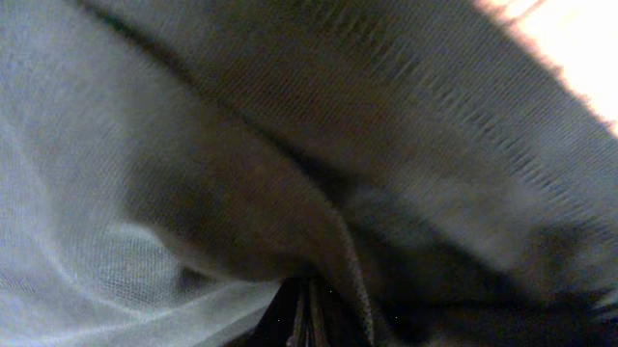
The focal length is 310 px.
hmm, the fabric located at [254, 143]... left of my hand or right? Reply in plain English.
Relative to the end effector, the fabric located at [254, 143] falls on the left.
Estimate the distance between the camera and the fabric located at [254, 143]. (in millimeters) Reply in plain English.
Looking through the camera, the fabric located at [254, 143] is about 80 mm away.
